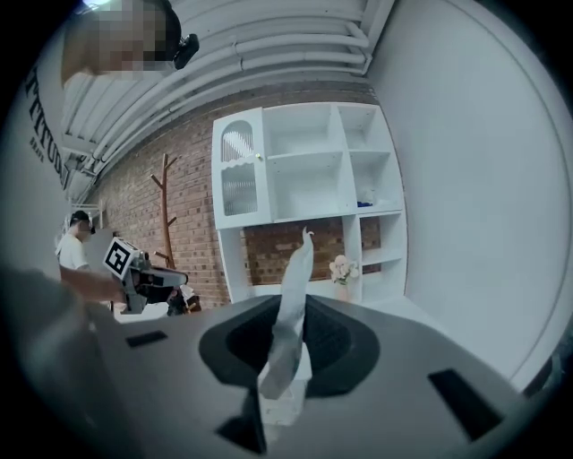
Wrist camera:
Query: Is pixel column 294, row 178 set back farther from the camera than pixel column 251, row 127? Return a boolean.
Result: true
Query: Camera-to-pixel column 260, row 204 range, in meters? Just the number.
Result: 0.617
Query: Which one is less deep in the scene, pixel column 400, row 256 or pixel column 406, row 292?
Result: pixel column 400, row 256
